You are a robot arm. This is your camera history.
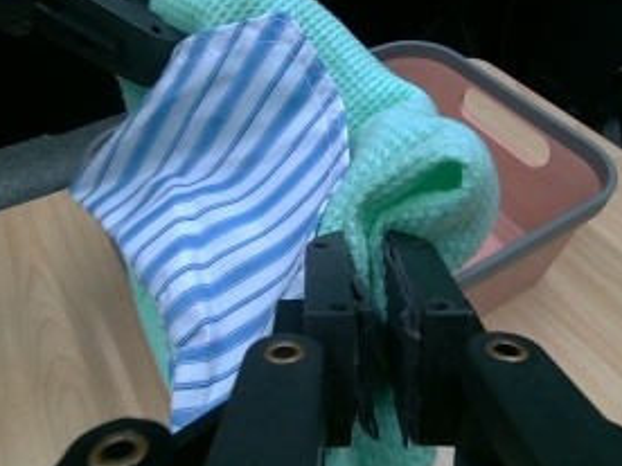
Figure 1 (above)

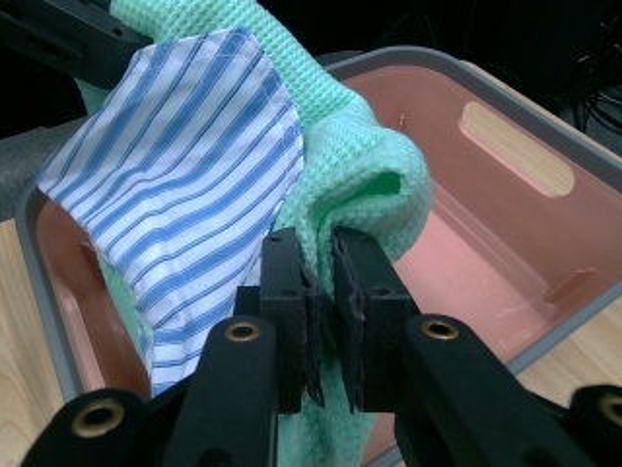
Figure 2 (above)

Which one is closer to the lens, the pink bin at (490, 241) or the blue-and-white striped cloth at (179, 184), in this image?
That's the blue-and-white striped cloth.
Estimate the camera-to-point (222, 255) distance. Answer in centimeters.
It's 11.7 centimetres away.
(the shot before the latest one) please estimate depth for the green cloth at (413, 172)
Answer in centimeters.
It's about 10.0 centimetres away.
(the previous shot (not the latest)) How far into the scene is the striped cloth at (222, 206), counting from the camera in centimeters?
Somewhere near 14.4 centimetres.
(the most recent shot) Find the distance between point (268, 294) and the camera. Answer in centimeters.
I'd estimate 7.5 centimetres.
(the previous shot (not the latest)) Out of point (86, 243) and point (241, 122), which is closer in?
Point (241, 122) sits closer.
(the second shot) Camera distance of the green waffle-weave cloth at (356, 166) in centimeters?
Somewhere near 9.8 centimetres.
